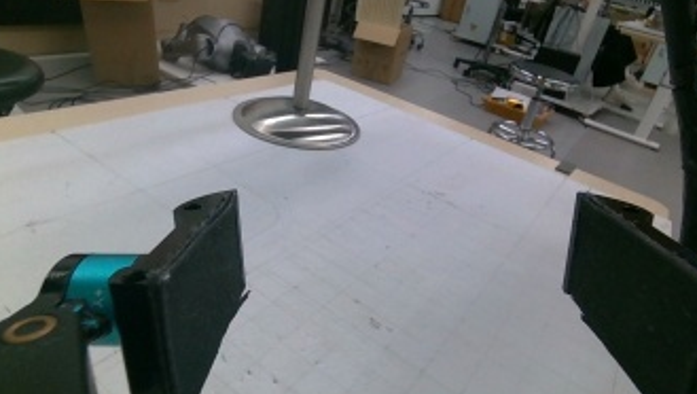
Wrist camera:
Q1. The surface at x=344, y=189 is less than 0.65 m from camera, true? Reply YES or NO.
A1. YES

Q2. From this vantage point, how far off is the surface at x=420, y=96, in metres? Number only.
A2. 2.905

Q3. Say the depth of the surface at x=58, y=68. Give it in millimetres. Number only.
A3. 2191

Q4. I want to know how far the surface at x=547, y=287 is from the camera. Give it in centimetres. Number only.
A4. 34.9

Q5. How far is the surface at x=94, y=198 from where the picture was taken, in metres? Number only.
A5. 0.343

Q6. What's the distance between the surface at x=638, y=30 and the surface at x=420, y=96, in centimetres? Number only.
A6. 168.4

